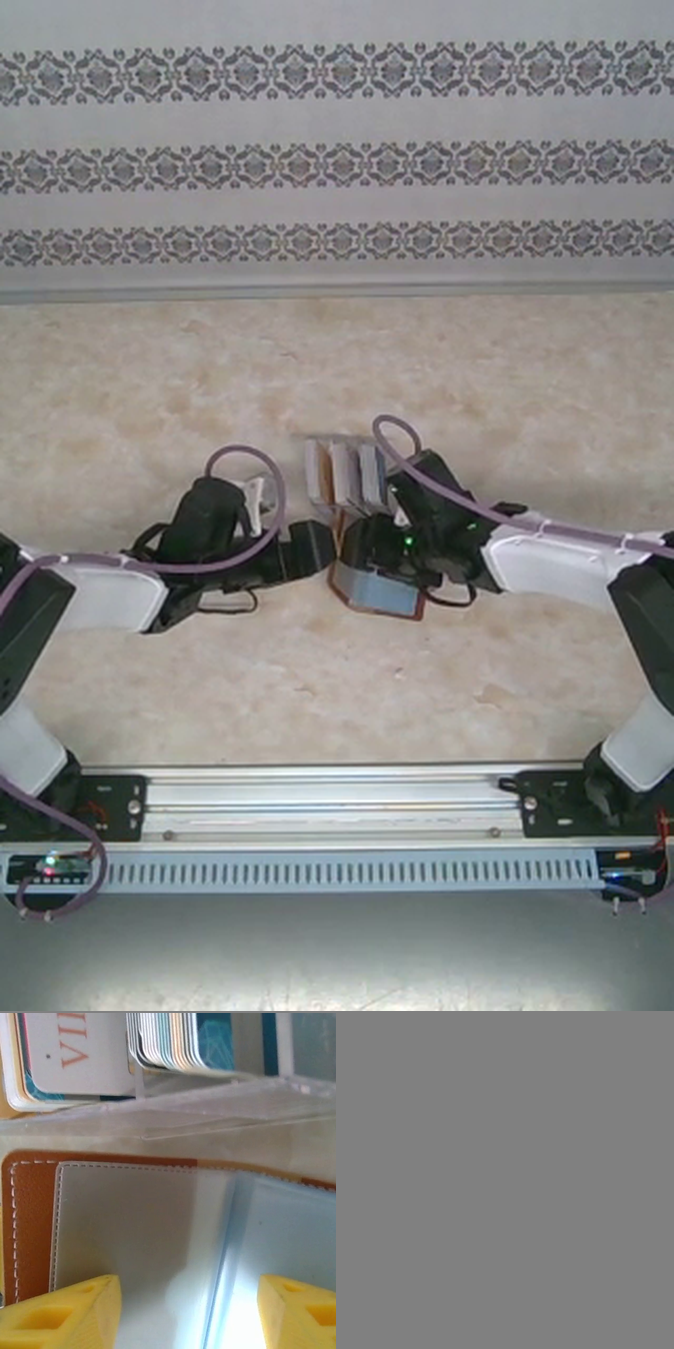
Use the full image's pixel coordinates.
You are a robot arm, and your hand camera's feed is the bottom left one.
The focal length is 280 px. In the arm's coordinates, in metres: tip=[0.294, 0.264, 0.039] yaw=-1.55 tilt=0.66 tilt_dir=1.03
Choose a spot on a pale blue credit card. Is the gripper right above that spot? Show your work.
Pale blue credit card: pixel (327, 1237)
Going straight down, the gripper lands at: (202, 1278)
Gap right in the picture ≈ 0.039 m
Gap up in the picture ≈ 0.019 m
Picture right, in the arm's axes = (cos(yaw), sin(yaw)) = (cos(-1.55), sin(-1.55)) = (0.021, -1.000)
Picture up, in the arm's axes = (-sin(yaw), cos(yaw)) = (1.000, 0.021)
Move = gap right × picture right + gap up × picture up = 0.039 × (0.021, -1.000) + 0.019 × (1.000, 0.021) = (0.020, -0.039) m
Target = tip + move = (0.294, 0.264) + (0.020, -0.039) = (0.314, 0.225) m
Distance to move = √(0.020² + (-0.039)²) = 0.044 m
Lined up (within 0.02 m)? 0.044 ≥ 0.02, so no
